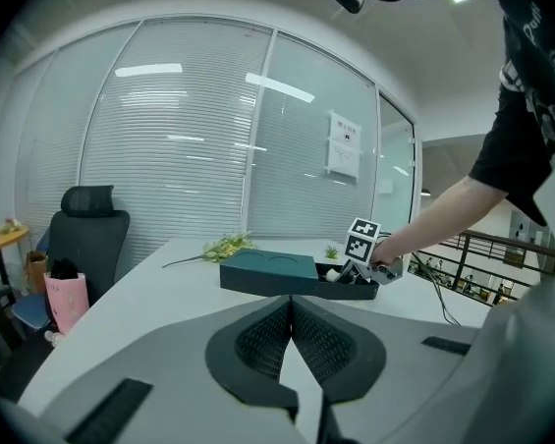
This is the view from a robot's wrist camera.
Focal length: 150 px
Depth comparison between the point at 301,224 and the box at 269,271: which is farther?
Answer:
It would be the point at 301,224.
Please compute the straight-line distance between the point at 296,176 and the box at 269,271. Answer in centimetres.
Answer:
Close to 76.2 cm.
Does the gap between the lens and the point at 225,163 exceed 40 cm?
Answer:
Yes
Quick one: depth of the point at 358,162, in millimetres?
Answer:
1106 mm or so.
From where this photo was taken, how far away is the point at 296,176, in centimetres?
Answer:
It's roughly 95.9 cm from the lens.
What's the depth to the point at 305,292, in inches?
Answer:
13.0 in or so.
